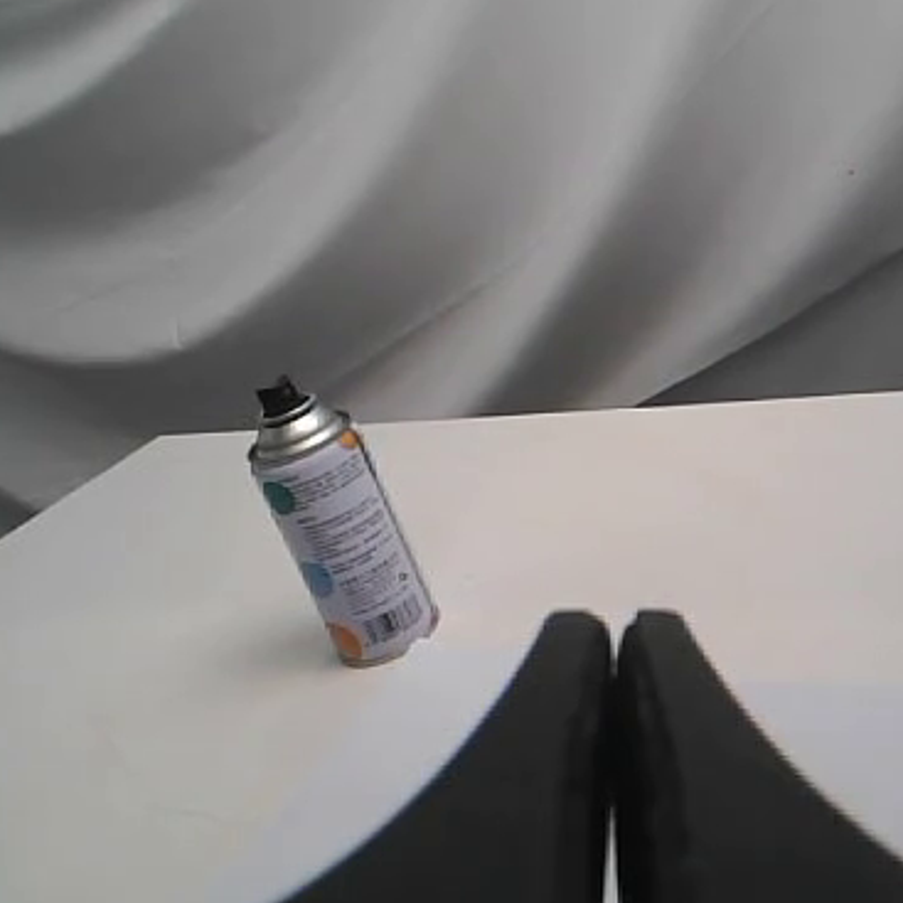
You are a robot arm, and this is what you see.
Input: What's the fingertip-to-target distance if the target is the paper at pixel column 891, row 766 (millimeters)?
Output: Around 368 millimeters, I'd say.
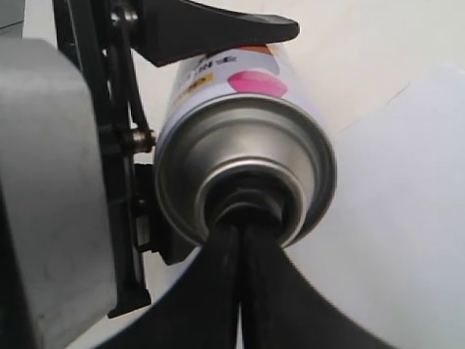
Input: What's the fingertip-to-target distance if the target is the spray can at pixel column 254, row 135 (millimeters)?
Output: Around 40 millimeters, I'd say.
